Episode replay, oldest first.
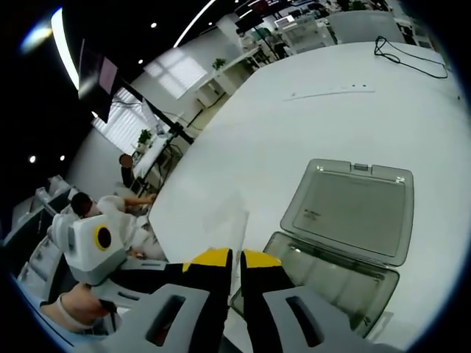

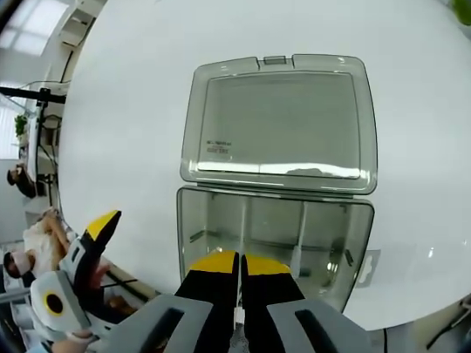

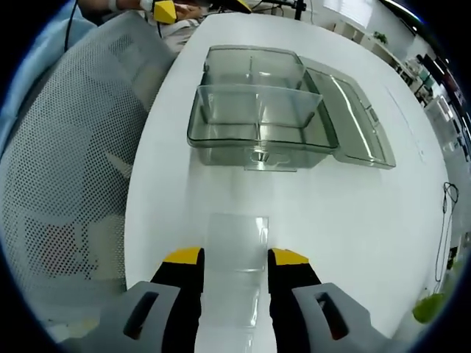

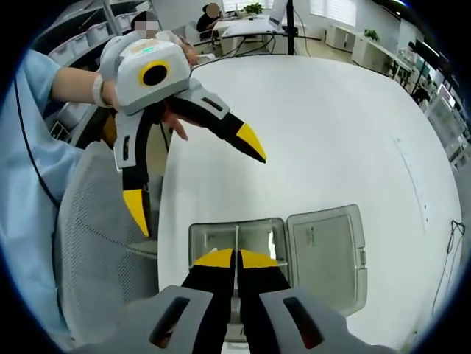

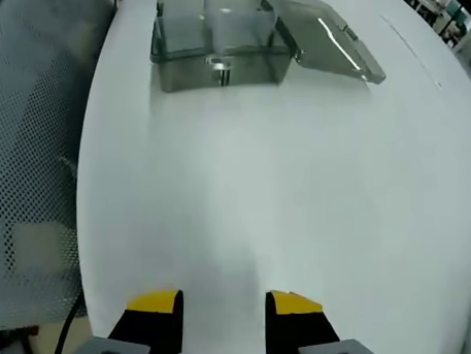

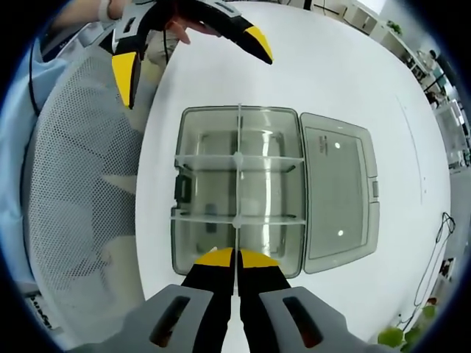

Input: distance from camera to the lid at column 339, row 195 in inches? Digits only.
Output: 5.5
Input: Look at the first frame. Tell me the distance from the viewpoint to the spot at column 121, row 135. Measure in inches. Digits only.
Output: 134.9
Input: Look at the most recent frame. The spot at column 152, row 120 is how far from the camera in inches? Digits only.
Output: 7.6
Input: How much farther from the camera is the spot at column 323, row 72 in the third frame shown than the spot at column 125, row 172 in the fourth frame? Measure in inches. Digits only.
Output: 1.6
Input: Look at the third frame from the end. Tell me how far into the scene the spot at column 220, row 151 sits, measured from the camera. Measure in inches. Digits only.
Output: 11.0
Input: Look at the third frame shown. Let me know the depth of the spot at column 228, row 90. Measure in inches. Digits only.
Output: 4.5
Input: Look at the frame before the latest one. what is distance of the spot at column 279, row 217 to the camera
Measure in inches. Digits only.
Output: 6.0
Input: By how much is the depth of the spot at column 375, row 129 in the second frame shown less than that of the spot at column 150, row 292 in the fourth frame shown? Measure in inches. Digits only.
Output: 3.9
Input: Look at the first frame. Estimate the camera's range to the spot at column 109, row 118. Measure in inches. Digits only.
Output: 121.8
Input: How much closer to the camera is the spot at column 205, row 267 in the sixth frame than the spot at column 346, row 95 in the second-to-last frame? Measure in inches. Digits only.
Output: 4.9
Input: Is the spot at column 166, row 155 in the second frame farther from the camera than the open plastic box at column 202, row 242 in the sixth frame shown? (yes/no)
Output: Yes
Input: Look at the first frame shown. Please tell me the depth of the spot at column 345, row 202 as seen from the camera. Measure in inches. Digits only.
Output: 6.0
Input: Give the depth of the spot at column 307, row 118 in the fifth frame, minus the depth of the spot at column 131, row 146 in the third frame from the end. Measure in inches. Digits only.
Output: 2.3
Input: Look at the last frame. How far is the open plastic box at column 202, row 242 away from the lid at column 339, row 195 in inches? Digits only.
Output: 6.3
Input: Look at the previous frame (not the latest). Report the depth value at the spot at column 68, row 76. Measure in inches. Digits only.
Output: 7.6
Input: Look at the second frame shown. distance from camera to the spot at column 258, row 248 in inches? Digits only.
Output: 7.1
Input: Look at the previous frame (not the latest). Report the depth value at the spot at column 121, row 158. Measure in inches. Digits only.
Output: 6.1
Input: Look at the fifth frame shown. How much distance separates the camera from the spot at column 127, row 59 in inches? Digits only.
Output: 7.6
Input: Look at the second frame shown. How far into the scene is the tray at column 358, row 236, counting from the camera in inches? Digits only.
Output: 4.3
